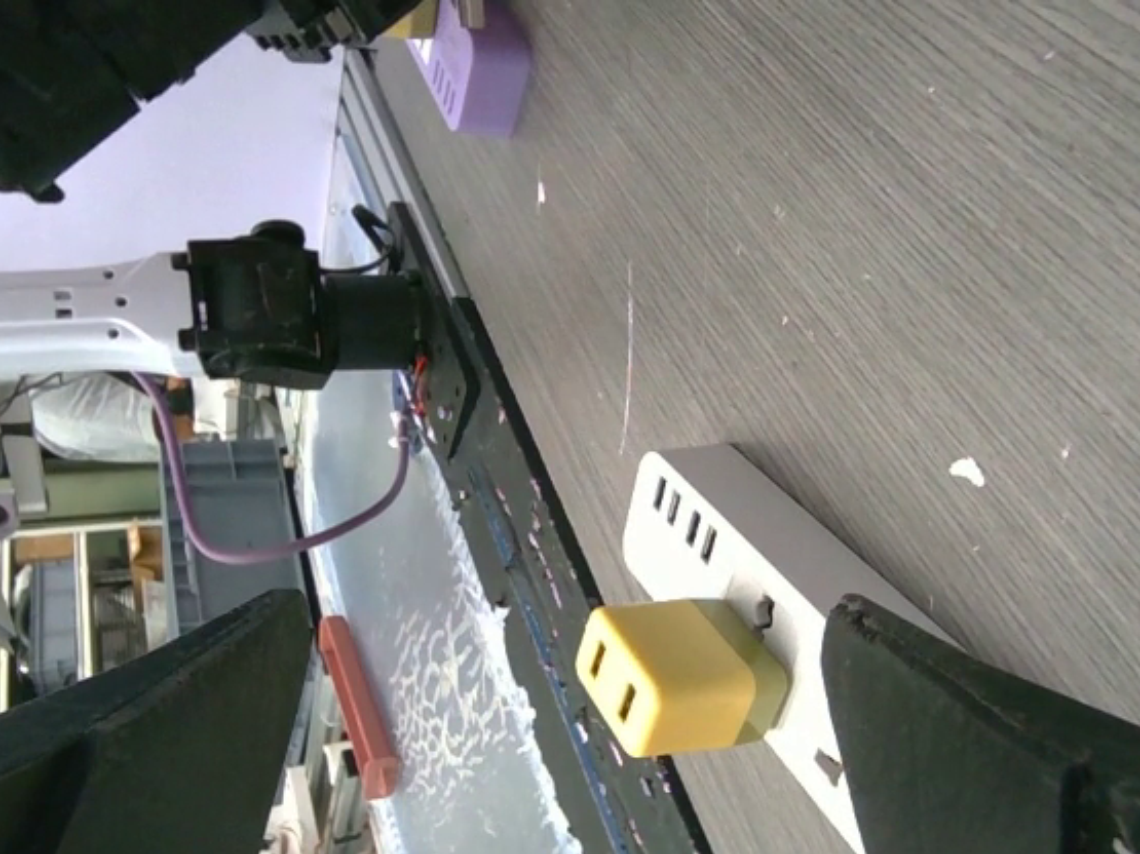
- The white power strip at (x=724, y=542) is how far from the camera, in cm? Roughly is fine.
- 27 cm
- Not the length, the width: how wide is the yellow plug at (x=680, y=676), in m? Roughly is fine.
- 0.05 m
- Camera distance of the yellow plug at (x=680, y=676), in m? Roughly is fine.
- 0.23 m
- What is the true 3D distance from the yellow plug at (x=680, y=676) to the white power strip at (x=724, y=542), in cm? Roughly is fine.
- 5 cm
